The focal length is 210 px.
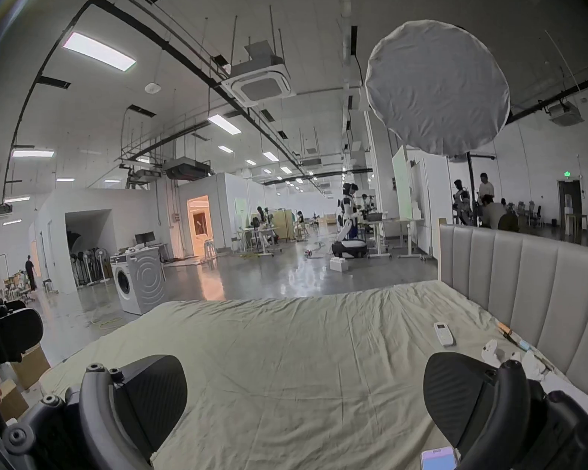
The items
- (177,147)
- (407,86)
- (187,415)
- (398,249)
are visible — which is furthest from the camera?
(177,147)

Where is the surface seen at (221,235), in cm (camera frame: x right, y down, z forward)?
(-262.0, -2.8, 741.0)

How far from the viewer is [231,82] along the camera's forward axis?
2.76 meters

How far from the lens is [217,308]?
3.916ft

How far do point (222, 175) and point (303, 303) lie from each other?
723.0 centimetres

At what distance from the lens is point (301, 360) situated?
2.051ft

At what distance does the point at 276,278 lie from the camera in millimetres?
3593

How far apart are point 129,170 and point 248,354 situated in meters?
8.27

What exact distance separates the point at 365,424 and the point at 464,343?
44.8 cm

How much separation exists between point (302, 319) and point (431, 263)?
302.1 cm

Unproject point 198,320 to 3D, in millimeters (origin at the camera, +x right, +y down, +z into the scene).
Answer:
(-530, 457, 1028)

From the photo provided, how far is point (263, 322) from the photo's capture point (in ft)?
3.10

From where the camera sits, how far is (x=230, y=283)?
3687mm

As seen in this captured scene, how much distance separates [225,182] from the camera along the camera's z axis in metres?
7.32

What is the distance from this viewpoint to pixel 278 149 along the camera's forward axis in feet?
25.76

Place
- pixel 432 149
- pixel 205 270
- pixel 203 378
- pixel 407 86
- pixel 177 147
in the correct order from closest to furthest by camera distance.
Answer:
1. pixel 203 378
2. pixel 407 86
3. pixel 432 149
4. pixel 205 270
5. pixel 177 147

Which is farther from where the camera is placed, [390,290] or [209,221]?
[209,221]

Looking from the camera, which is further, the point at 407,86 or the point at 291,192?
the point at 291,192

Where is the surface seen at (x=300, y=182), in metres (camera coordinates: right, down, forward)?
(0.224, -1.960, 7.744)

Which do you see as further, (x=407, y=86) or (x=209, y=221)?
(x=209, y=221)

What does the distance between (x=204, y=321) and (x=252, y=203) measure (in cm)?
729.7

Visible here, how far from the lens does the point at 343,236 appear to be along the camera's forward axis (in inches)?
167.65

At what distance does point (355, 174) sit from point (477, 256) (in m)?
7.14
